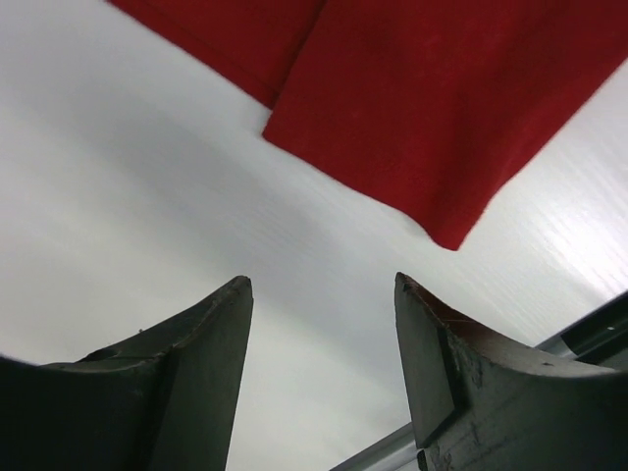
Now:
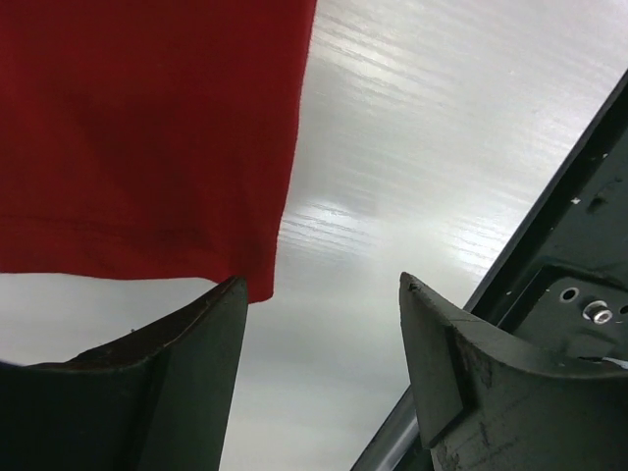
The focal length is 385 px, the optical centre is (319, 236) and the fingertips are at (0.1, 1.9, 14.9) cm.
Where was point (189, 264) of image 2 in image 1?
[410, 202]
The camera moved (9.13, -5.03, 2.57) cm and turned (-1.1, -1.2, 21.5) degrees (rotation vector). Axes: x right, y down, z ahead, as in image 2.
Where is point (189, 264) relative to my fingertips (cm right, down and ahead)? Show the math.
Same point in image 1: (410, 202)
Lens distortion: small
Corrected for the turn = (410, 202) rotated by (1.1, 1.2, -21.5) degrees = (398, 162)
Shift in x = 398 - 189 = 209 px
Pixels from centre = 398 - 319 = 79 px
Depth = (focal length · move right - pixels from centre · move ahead) / shift = (385 · 9.13 - 79 · 2.57) / 209 = (3515.05 - 203.03) / 209 = 3312.02 / 209 = 15.8 cm
Right of the camera = (x - centre x) · depth / focal length = (189 - 319) · 15.8 / 385 = -5.3 cm
Down from the camera = (y - centre y) · depth / focal length = (264 - 236) · 15.8 / 385 = 1.1 cm
Offset = (right, down, depth) - fingertips = (-5.3, 1.1, 15.8) - (0.1, 1.9, 14.9) = (-5.4, -0.8, 0.9) cm
If I closed now, would that point be between the fingertips? no
